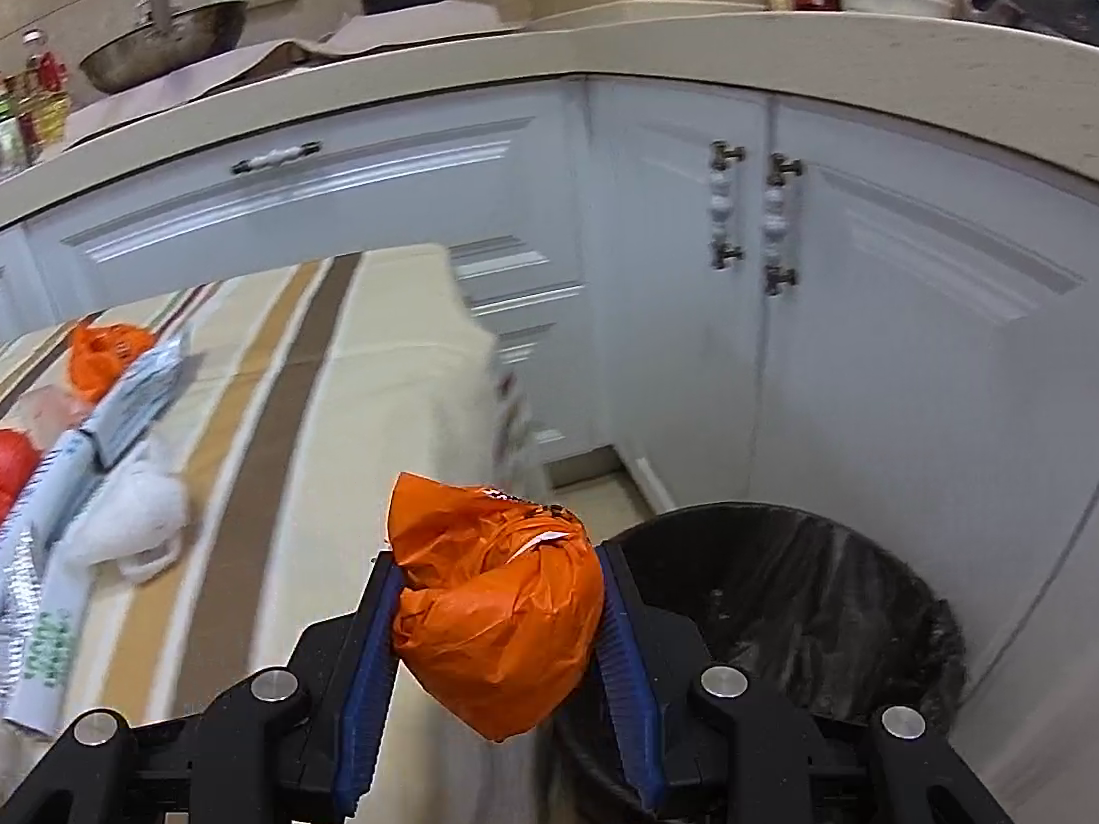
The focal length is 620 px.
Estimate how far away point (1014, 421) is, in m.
0.263
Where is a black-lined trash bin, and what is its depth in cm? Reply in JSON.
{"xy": [809, 615], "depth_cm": 40.8}
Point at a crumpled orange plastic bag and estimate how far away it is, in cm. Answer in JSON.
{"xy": [498, 615], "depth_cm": 9.5}
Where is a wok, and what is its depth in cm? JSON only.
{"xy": [163, 45], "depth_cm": 71.6}
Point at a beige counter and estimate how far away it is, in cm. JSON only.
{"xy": [687, 34], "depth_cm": 44.1}
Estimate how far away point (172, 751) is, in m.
0.066
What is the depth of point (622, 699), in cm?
8.4
